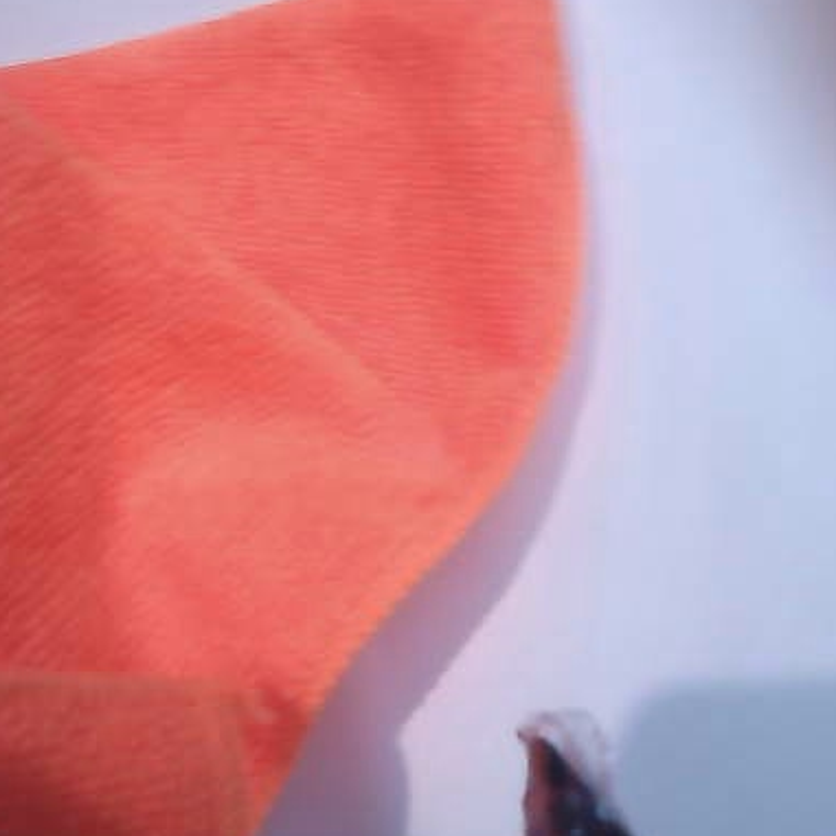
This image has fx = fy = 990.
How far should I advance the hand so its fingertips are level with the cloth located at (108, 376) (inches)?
3.1 in.
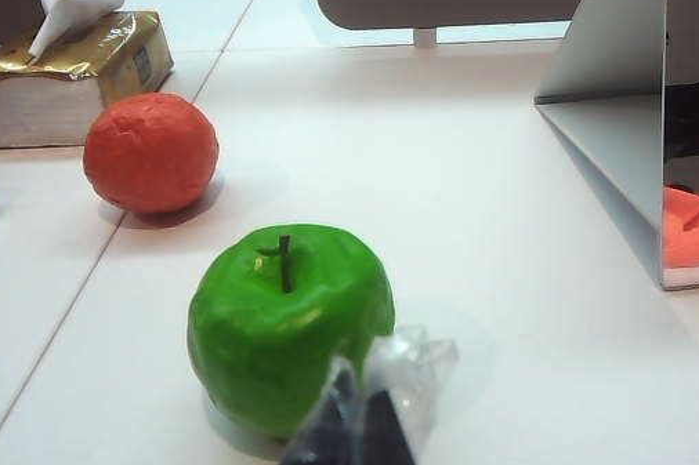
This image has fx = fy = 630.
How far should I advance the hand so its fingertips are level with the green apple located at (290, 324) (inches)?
3.8 in.
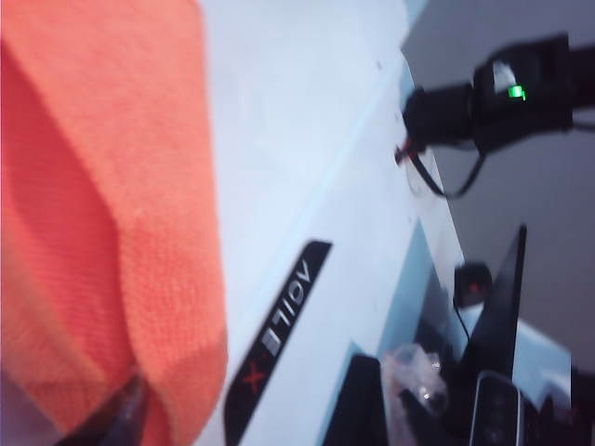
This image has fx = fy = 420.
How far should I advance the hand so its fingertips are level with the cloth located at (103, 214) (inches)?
1.6 in.
